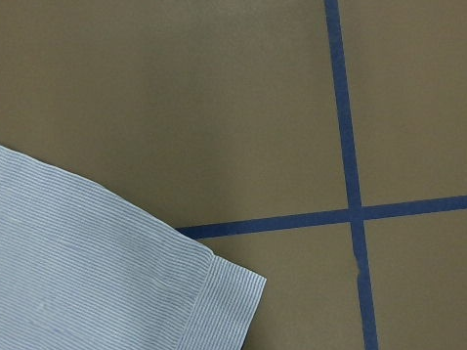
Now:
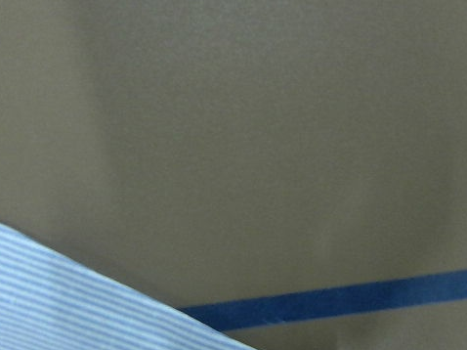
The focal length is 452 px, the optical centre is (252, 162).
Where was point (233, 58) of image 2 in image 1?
[212, 118]
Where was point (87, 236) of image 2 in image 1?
[148, 194]
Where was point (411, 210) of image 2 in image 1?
[290, 185]
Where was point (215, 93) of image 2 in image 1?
[205, 133]
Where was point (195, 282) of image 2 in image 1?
[194, 216]
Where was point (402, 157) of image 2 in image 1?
[285, 161]
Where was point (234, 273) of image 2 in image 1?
[212, 212]
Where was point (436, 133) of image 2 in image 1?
[300, 151]
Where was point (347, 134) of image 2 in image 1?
[261, 151]
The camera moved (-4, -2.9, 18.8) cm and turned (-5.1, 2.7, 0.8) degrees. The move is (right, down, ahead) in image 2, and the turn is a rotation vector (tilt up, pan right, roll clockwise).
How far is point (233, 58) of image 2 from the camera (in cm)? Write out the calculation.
Same point in image 1: (212, 118)
Lens distortion: small
Without the rotation = (212, 118) rotated by (5.1, -2.7, -0.8) degrees = (189, 77)
Shift in x = 189 - 233 = -44 px
Pixels from centre = 189 - 252 = -63 px
Depth = (focal length · move right - pixels from centre · move ahead) / shift = (452 · (-4) - (-63) · 18.8) / (-44) = (-1808 - (-1184.4)) / (-44) = -623.6 / (-44) = 14.2 cm
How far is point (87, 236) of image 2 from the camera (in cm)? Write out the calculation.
Same point in image 1: (148, 194)
Lens distortion: small
Without the rotation = (148, 194) rotated by (5.1, -2.7, -0.8) degrees = (126, 155)
Shift in y = 155 - 236 = -81 px
Pixels from centre = 155 - 162 = -7 px
Depth = (focal length · move down - pixels from centre · move ahead) / shift = (452 · (-2.9) - (-7) · 18.8) / (-81) = (-1310.8 - (-131.6)) / (-81) = -1179.2 / (-81) = 14.6 cm
